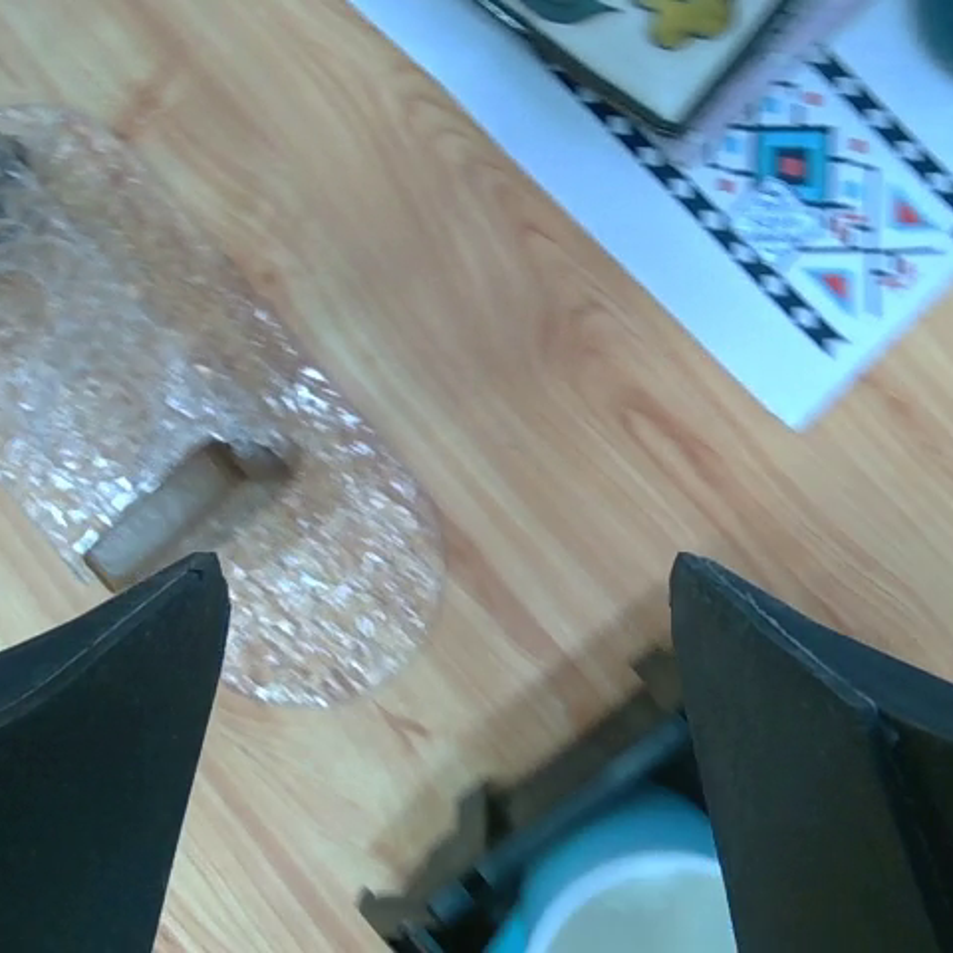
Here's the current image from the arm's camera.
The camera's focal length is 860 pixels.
Looking at the image, does the mug located at <622, 888> sit to the right of the end effector? True or false?
true
